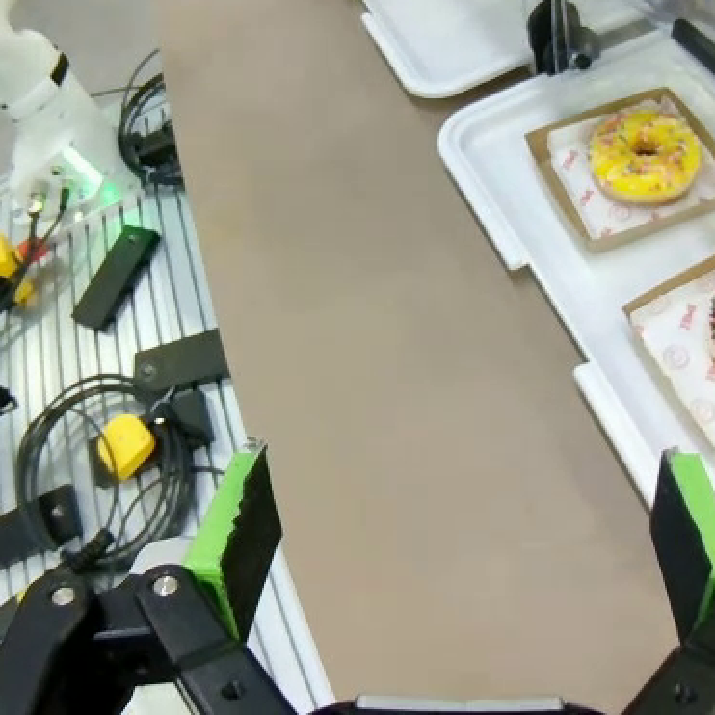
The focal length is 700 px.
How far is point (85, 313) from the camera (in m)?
0.803
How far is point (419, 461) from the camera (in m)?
0.483
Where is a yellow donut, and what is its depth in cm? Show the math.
Location: (644, 151)
Edges: (590, 157), (700, 157)
Span in the image = 700 − 590 = 110 px
Physical span ≈ 9.2 cm
Distance = focal length × physical span / span in the image = 700 × 9.2 / 110 = 58.5 cm
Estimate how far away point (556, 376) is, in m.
0.497
